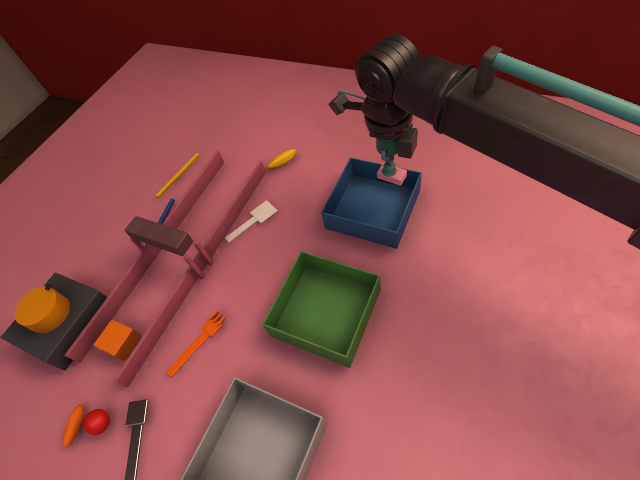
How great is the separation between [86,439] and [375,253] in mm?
530

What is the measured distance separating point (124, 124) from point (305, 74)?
0.468 metres

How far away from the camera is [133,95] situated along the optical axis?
1092 mm

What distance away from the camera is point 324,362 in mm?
621

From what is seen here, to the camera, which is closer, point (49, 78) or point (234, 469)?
point (234, 469)

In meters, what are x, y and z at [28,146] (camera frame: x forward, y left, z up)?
(2.355, 1.667, 0.535)

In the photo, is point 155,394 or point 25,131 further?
point 25,131

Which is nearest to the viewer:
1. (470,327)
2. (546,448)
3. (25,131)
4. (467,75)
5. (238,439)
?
(467,75)

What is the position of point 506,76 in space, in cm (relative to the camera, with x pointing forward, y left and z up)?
(129.4, -58.6, 51.4)

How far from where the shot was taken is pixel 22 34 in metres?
2.201

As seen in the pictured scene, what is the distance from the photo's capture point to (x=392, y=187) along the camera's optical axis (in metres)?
0.784

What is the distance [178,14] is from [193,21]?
6.7 cm

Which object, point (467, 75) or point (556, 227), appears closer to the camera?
point (467, 75)

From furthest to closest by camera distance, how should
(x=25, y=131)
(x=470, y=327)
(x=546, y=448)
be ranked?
(x=25, y=131), (x=470, y=327), (x=546, y=448)

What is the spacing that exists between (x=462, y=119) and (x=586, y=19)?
0.929 m

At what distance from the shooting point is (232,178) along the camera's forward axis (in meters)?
0.866

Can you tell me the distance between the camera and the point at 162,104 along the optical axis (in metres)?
1.050

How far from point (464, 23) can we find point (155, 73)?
0.902 metres

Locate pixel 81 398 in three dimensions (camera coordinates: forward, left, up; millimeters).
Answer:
(648, 375, -249)

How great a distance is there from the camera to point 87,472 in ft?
1.921

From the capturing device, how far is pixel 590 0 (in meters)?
1.044

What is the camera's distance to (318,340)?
63.9 cm

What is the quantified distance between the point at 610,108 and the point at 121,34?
2073 millimetres
